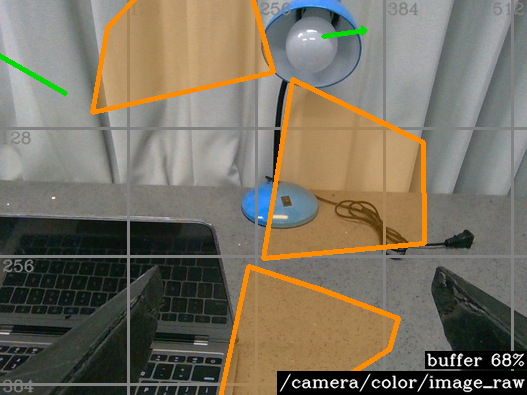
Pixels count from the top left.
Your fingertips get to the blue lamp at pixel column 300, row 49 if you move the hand 3.3cm to the right, 3.4cm up and 33.0cm forward.
